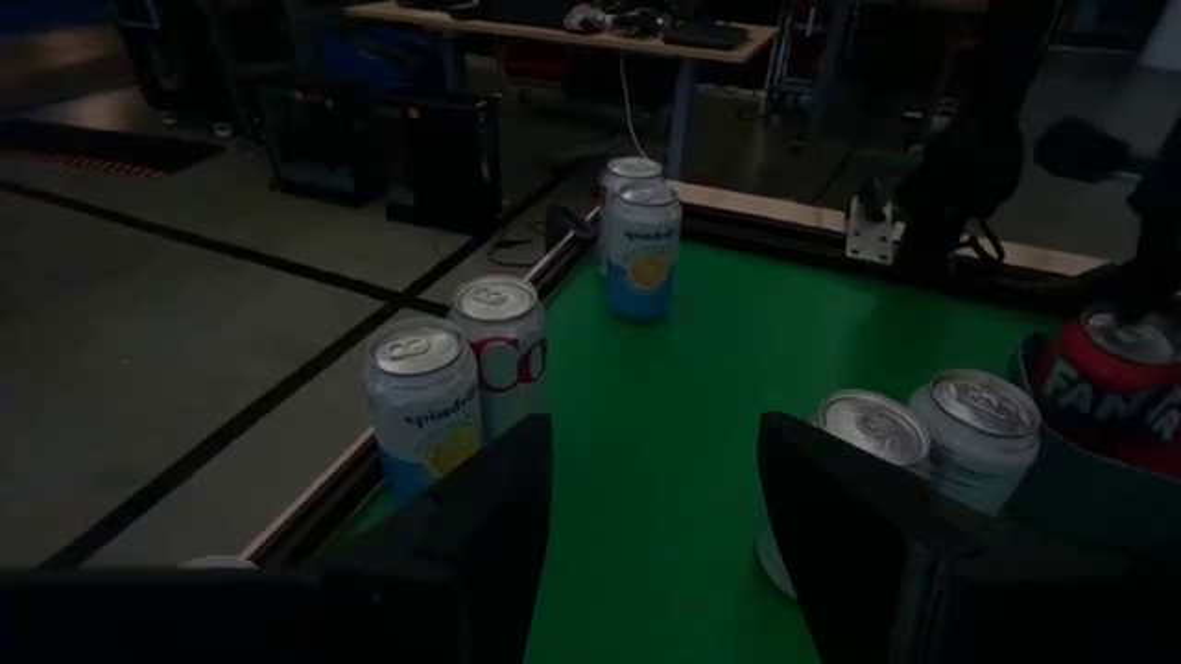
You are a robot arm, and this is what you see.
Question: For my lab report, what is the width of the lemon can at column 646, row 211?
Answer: 0.063 m.

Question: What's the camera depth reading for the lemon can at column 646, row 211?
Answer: 0.524 m.

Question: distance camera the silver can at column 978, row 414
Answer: 0.309 m.

